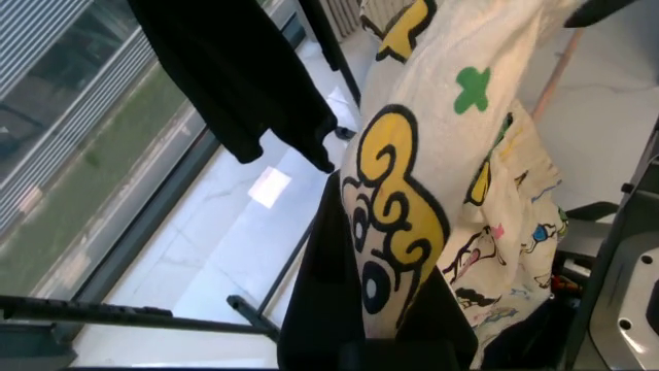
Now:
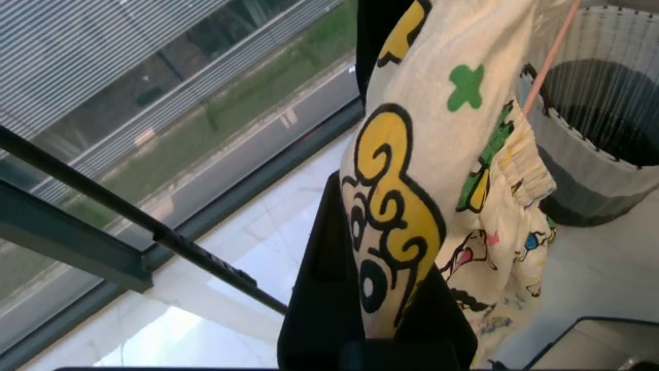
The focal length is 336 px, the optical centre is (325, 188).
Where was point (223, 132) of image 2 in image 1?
[123, 164]
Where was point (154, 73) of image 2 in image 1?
[11, 124]
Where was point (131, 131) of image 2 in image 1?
[8, 195]
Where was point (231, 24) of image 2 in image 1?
[89, 44]
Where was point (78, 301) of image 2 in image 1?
out of view
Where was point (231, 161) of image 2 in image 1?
[143, 191]
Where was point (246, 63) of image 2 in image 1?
[121, 85]
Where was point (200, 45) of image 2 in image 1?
[58, 79]
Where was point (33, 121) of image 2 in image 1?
out of view
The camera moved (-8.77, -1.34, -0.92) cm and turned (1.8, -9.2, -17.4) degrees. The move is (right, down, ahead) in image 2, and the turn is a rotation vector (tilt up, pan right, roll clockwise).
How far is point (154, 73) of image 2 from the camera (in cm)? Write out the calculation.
In image 1: (11, 124)
Lens distortion: small
Corrected for the turn = (11, 124) rotated by (-1.8, 9.2, 17.4) degrees = (127, 69)
Parallax in x = 127 - 154 = -27 px
Pixels from centre = 127 - 325 = -198 px
Depth = (focal length * move right - pixels from centre * move ahead) / parallax = (336 * (-8.77) - (-198) * (-0.92)) / (-27) = (-2946.72 - 182.16) / (-27) = -3128.88 / (-27) = 115.9 cm
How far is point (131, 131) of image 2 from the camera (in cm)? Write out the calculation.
In image 1: (8, 195)
Lens distortion: small
Corrected for the turn = (8, 195) rotated by (-1.8, 9.2, 17.4) degrees = (106, 128)
Parallax in x = 106 - 131 = -25 px
Pixels from centre = 106 - 325 = -219 px
Depth = (focal length * move right - pixels from centre * move ahead) / parallax = (336 * (-8.77) - (-219) * (-0.92)) / (-25) = (-2946.72 - 201.48) / (-25) = -3148.2 / (-25) = 125.9 cm
